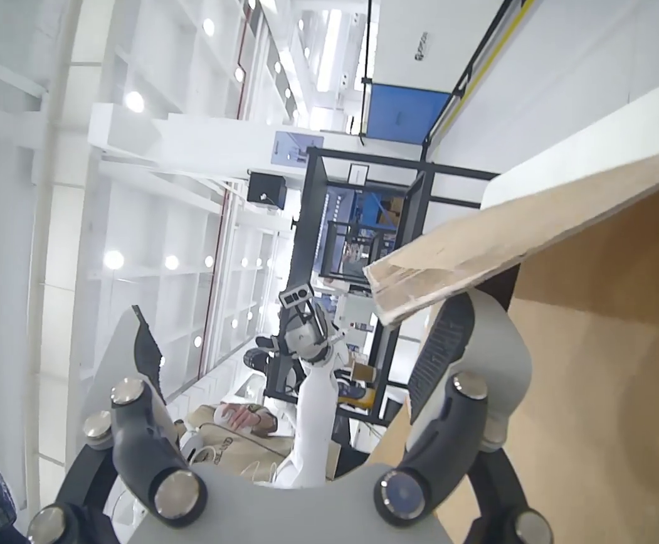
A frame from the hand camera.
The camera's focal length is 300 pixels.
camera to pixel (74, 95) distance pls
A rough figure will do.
9 feet
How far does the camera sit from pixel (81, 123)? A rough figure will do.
9 feet
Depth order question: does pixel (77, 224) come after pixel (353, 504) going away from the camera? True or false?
True
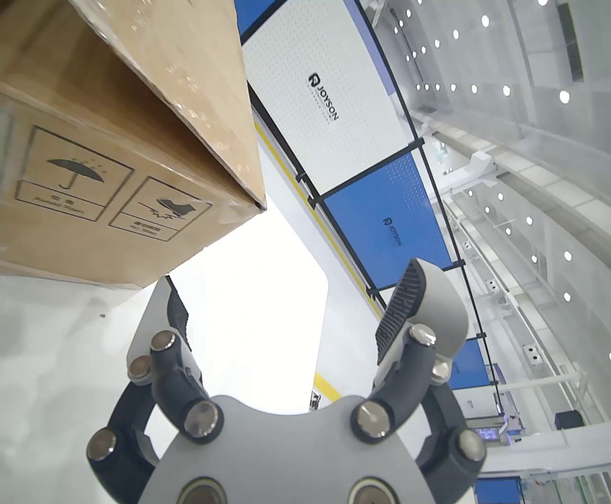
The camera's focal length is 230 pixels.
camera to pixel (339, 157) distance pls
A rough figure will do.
8 feet
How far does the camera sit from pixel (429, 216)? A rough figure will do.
8 feet
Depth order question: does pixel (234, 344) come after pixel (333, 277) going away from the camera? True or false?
False
